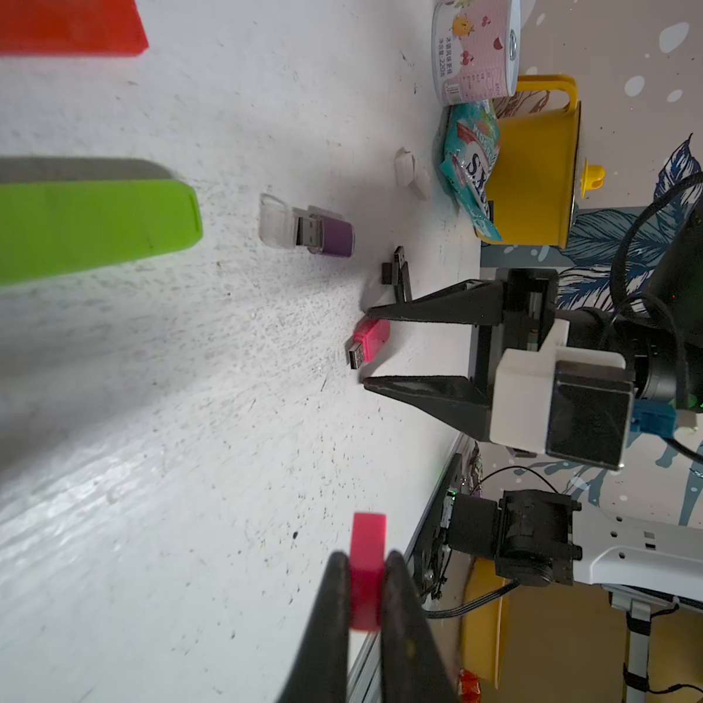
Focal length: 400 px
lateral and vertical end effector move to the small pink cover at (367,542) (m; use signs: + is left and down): [-0.001, -0.006]
